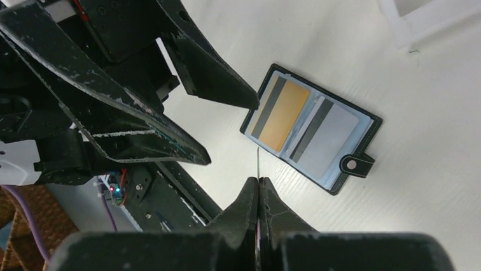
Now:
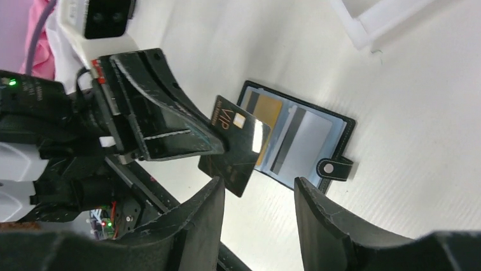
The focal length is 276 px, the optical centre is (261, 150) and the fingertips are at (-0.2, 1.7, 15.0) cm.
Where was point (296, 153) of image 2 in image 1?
[318, 145]
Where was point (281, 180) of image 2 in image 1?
[299, 168]
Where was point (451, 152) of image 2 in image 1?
[474, 162]
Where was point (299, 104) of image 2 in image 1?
[327, 96]
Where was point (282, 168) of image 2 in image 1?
[301, 157]
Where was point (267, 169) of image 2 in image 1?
[286, 156]
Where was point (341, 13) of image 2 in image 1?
[389, 11]
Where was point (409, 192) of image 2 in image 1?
[426, 195]
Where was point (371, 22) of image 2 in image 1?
[418, 22]
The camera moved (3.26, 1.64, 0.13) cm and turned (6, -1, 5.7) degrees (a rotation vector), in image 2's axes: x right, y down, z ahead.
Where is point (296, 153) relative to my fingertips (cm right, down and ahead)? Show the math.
Same point in image 1: (318, 145)
Lens distortion: small
Corrected for the turn = (318, 145) rotated by (-6, 1, -5.7) degrees = (324, 168)
Shift in x = 324 − 296 = 28 px
Pixels from centre = 324 − 261 = 63 px
Depth = (focal length × move right − pixels from centre × move ahead) ÷ shift = (276 × 3.26 − 63 × 0.13) ÷ 28 = (899.76 − 8.19) ÷ 28 = 891.57 ÷ 28 = 31.8 cm
Right of the camera = (x − centre x) × depth ÷ focal length = (296 − 261) × 31.8 ÷ 276 = 4.0 cm
Down from the camera = (y − centre y) × depth ÷ focal length = (153 − 150) × 31.8 ÷ 276 = 0.3 cm
From the fingertips = (right, down, depth) − fingertips = (4.0, 0.3, 31.8) − (-0.2, 1.7, 15.0) = (4.2, -1.4, 16.8) cm
Between the fingers? no
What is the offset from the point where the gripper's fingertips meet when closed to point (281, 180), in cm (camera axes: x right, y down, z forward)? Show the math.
Same point in image 1: (299, 168)
Lens distortion: small
Corrected for the turn = (299, 168) rotated by (-6, 1, -5.7) degrees = (307, 193)
Shift in x = 307 − 281 = 26 px
Pixels from centre = 307 − 261 = 46 px
Depth = (focal length × move right − pixels from centre × move ahead) ÷ shift = (276 × 3.26 − 46 × 0.13) ÷ 26 = (899.76 − 5.98) ÷ 26 = 893.78 ÷ 26 = 34.4 cm
Right of the camera = (x − centre x) × depth ÷ focal length = (281 − 261) × 34.4 ÷ 276 = 2.5 cm
Down from the camera = (y − centre y) × depth ÷ focal length = (180 − 150) × 34.4 ÷ 276 = 3.7 cm
From the fingertips = (right, down, depth) − fingertips = (2.5, 3.7, 34.4) − (-0.2, 1.7, 15.0) = (2.7, 2.0, 19.4) cm
Between the fingers? no
